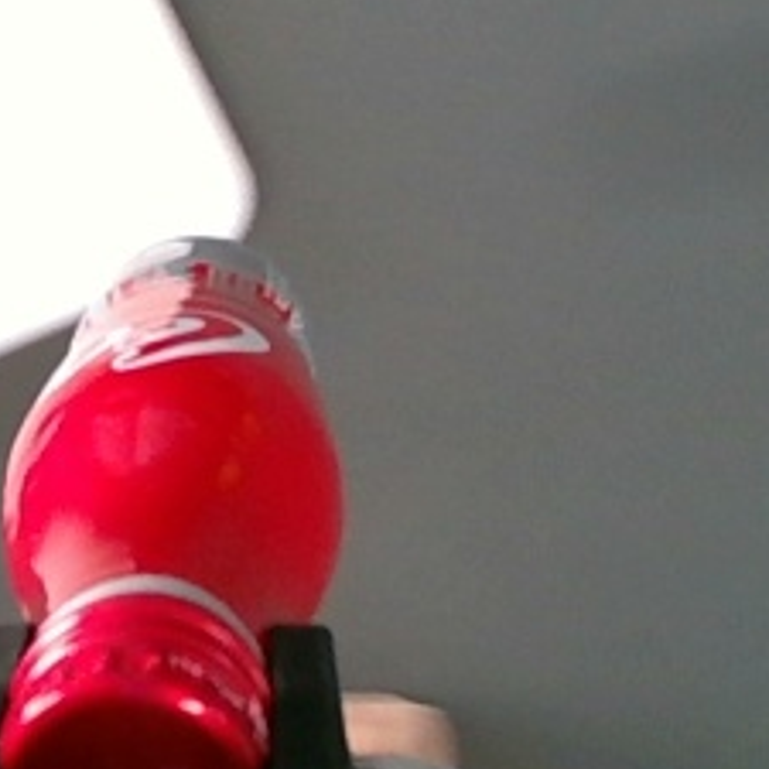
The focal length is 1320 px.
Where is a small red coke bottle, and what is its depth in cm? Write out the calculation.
Pixel: (172, 490)
Edge pixels: (10, 576), (328, 581)
Size in the image = sqrt((328 - 10)^2 + (581 - 576)^2) = 318 px
Actual size: about 4.2 cm
Depth = focal length * actual size / size in the image = 1320 * 4.2 / 318 = 17.4 cm
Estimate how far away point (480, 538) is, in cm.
59.1
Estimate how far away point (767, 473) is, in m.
0.572
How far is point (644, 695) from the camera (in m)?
0.612
